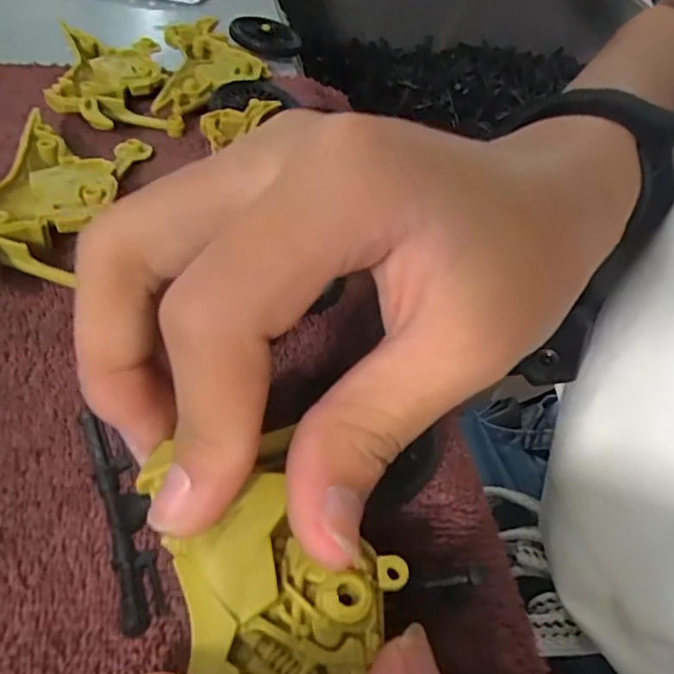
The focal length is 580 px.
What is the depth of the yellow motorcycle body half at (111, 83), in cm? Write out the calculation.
Opposite edges: (51, 85), (162, 85)
Physical span ≈ 5.0 cm
Span in pixels = 162 - 51 = 111 px
Distance from the camera = focal length * physical span / span in pixels = 580 * 5.0 / 111 = 26.1 cm
